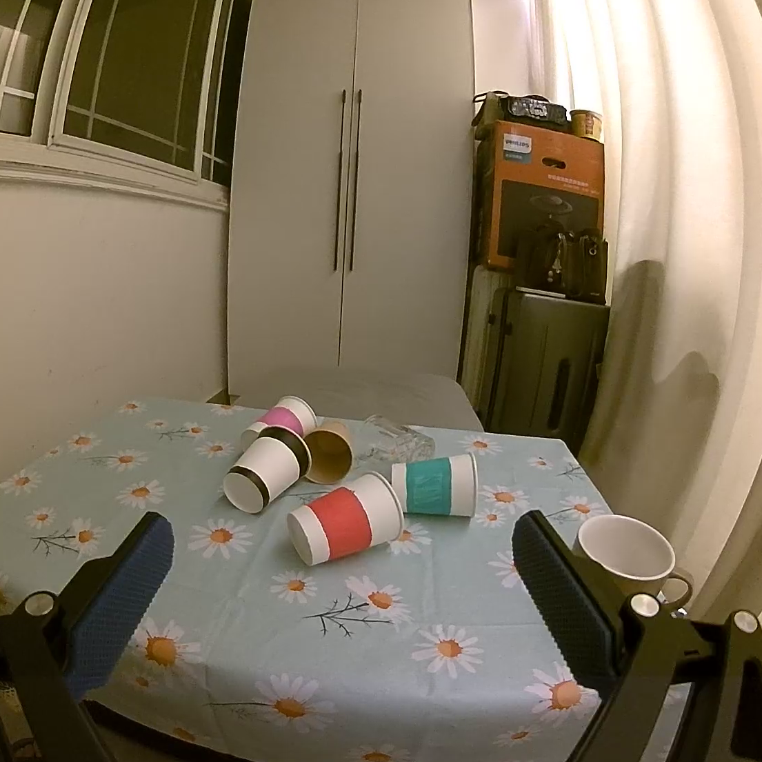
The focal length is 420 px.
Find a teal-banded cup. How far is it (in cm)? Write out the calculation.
Location: (442, 485)
Edge pixels: (434, 459), (434, 514)
Size in the image = 514 - 459 = 55 px
True size ≈ 5.8 cm
Distance = focal length · true size / size in the image = 420 · 5.8 / 55 = 44.3 cm
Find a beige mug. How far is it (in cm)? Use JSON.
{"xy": [622, 545], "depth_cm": 30.8}
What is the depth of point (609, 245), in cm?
113.4
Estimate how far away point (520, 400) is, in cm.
121.7
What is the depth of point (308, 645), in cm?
28.0
